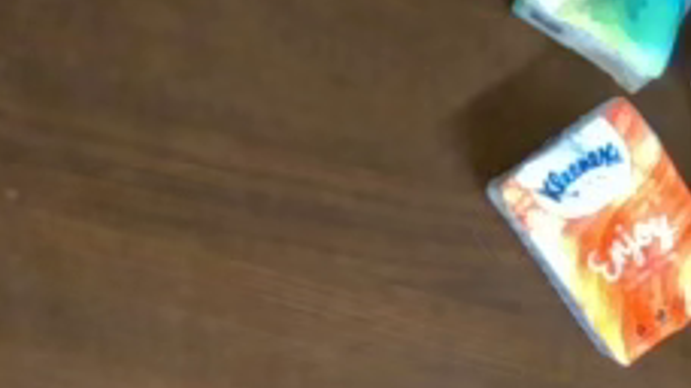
Imagine arms parked at each side of the frame. Which arm, left or right, would need to stretch less to reach the orange kleenex pack?
right
After exchanging the two side halves of this picture, would the right half contain the orange kleenex pack?
no
